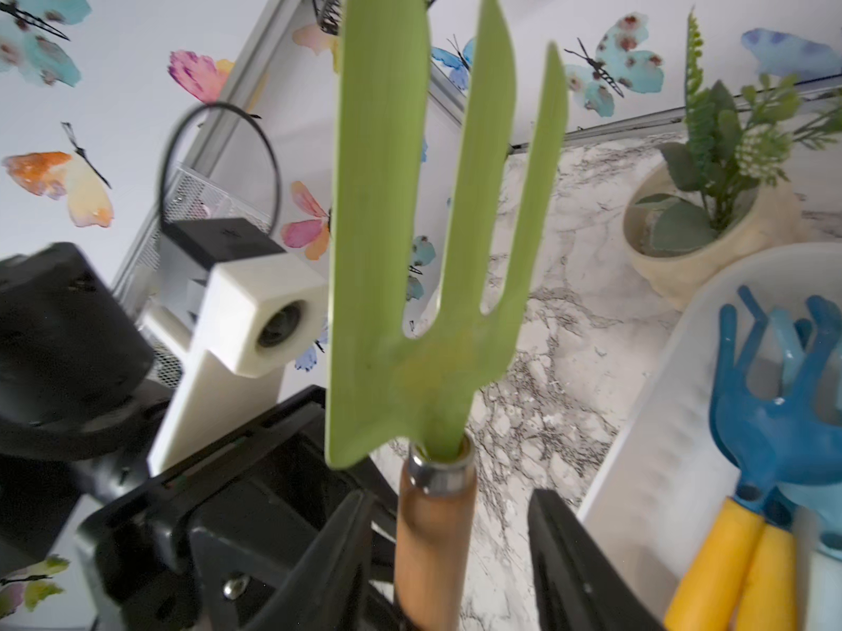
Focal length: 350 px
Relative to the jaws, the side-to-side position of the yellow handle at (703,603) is 13.8 centimetres to the right.
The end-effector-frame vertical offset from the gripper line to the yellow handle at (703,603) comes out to 12.4 centimetres down.
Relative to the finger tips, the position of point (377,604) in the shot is lower.
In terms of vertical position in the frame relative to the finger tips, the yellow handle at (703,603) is further down.
